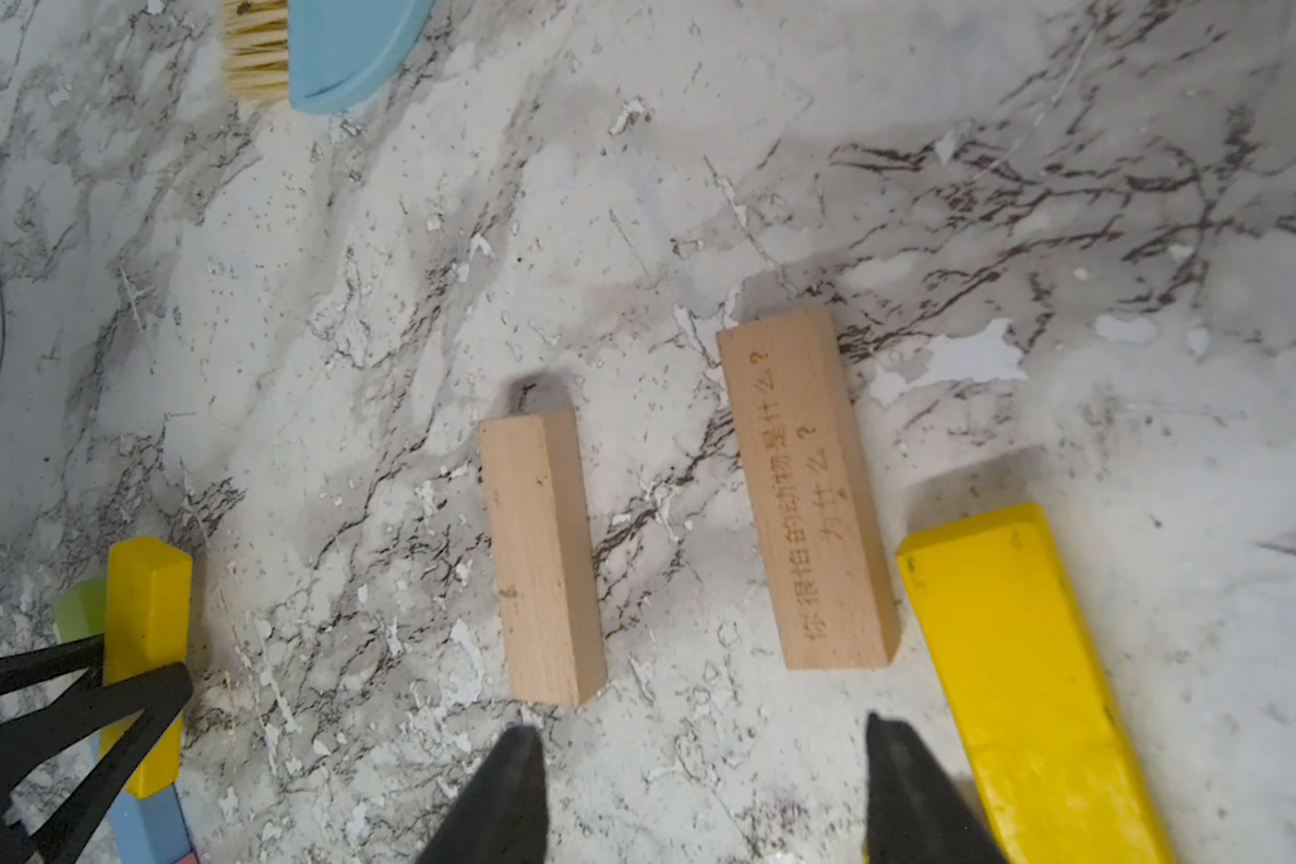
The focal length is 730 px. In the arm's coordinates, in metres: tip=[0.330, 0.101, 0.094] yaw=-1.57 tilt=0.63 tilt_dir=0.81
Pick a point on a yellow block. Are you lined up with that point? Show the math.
Yellow block: pixel (1050, 726)
Where the gripper would land if it went straight down: (849, 585)
Offset right in the image: about 0.040 m
Offset up in the image: about -0.020 m
Image right, in the arm's axes = (cos(yaw), sin(yaw)) = (cos(-1.57), sin(-1.57)) = (0.001, -1.000)
Image up, in the arm's axes = (-sin(yaw), cos(yaw)) = (1.000, 0.001)
Move = offset right * image right + offset up * image up = 0.040 * (0.001, -1.000) + (-0.020) * (1.000, 0.001) = (-0.020, -0.040) m
New position = tip + move = (0.330, 0.101) + (-0.020, -0.040) = (0.310, 0.061) m
Length of the move = sqrt((-0.020)^2 + (-0.040)^2) = 0.045 m
Lined up (within 0.02 m)? 0.045 >= 0.02, so no
